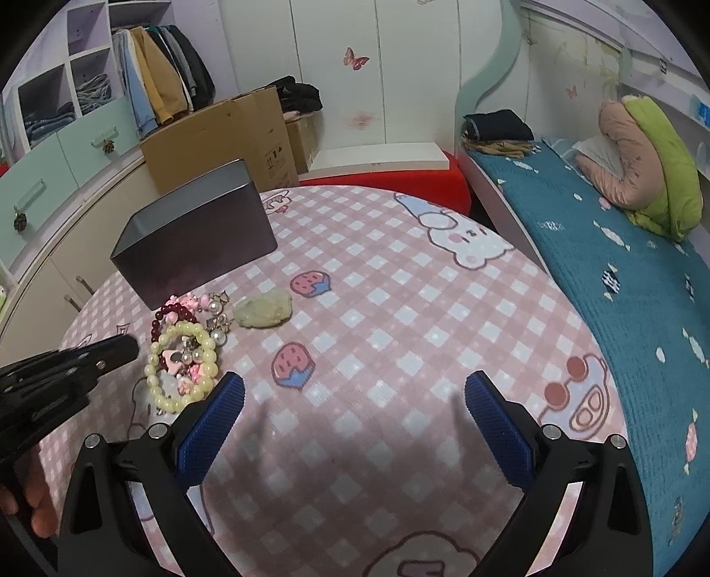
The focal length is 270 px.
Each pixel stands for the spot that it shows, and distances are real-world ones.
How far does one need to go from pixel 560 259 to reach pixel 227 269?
0.734 m

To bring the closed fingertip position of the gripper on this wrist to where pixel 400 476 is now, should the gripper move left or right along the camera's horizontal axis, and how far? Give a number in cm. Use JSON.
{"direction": "right", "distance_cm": 2.0}

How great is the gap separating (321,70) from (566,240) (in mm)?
1298

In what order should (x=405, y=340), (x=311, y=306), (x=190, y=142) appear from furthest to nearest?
1. (x=190, y=142)
2. (x=311, y=306)
3. (x=405, y=340)

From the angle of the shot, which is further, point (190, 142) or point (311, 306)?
point (190, 142)

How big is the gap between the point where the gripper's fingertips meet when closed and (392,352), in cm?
3.4

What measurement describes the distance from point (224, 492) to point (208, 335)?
0.337 feet

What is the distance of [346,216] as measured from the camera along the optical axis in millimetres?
256

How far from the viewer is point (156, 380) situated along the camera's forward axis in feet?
0.493

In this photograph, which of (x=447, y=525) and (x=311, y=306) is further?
(x=311, y=306)

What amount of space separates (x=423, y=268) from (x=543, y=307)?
0.094 m

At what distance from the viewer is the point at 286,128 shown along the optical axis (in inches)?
38.25

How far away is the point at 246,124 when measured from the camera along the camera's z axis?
0.623 metres

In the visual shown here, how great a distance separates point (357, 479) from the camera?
11.1 cm

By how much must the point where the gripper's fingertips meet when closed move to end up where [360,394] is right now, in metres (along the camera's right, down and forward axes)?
(0.001, 0.015, 0.012)

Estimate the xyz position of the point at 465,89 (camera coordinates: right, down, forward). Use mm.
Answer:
(548, -1051, 1008)

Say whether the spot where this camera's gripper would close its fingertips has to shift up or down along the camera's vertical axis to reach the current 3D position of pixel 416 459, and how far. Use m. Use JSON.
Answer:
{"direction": "down", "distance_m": 0.042}

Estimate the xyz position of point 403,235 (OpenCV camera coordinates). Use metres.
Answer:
(0.039, -0.053, 0.226)

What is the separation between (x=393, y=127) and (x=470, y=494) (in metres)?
1.516

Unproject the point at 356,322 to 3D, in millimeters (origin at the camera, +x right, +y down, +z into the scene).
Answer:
(0, 16, 173)

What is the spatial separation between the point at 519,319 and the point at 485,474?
0.329ft

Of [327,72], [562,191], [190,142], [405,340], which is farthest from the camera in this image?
[327,72]

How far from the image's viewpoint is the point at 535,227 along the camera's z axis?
666 mm

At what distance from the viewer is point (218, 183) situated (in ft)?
0.813

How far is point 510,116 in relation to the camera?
0.940 m

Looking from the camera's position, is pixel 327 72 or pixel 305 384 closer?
pixel 305 384

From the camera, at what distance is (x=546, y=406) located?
0.382 feet
